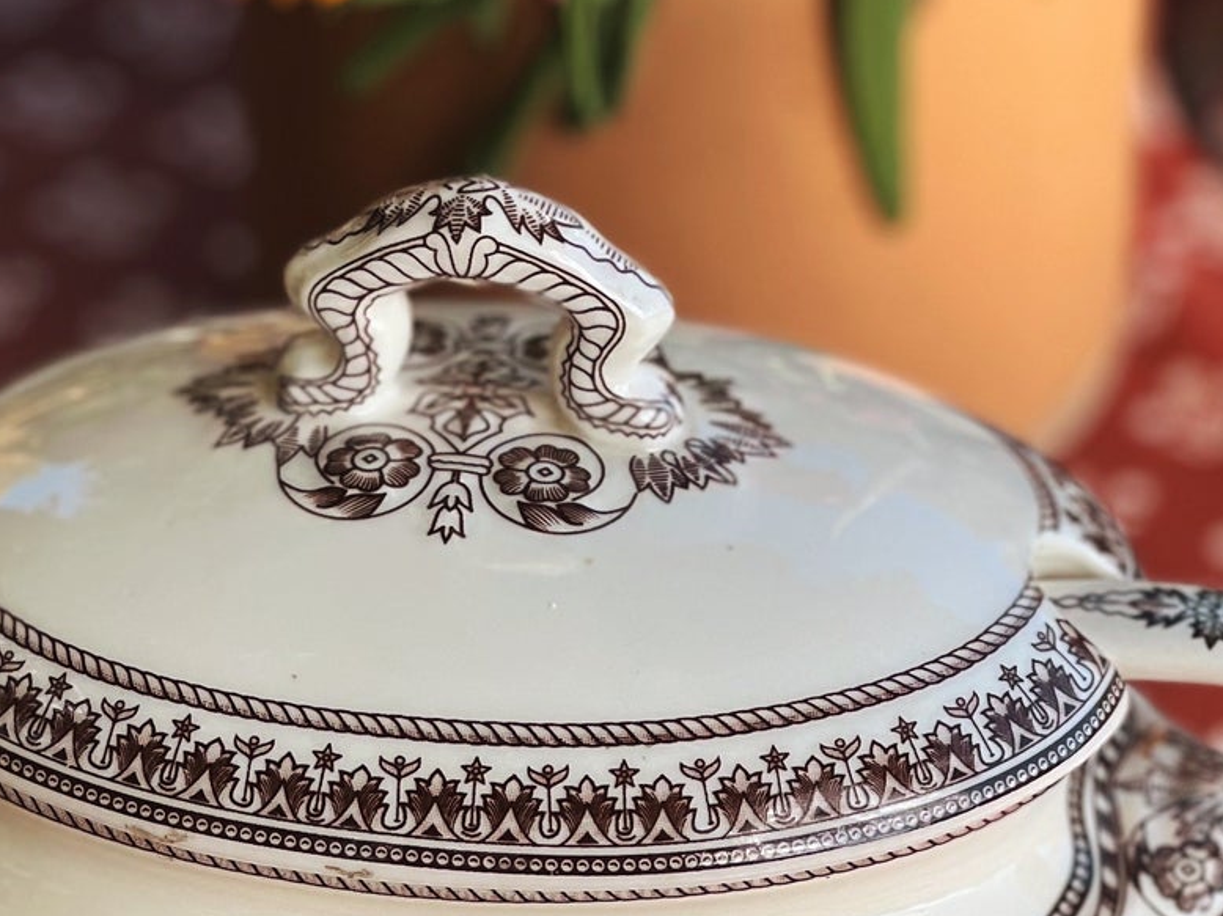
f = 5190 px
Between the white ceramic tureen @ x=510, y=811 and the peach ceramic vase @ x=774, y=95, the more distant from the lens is the peach ceramic vase.
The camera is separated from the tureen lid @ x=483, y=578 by 0.545 m.
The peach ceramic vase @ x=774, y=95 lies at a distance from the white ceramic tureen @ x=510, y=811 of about 0.218 m.
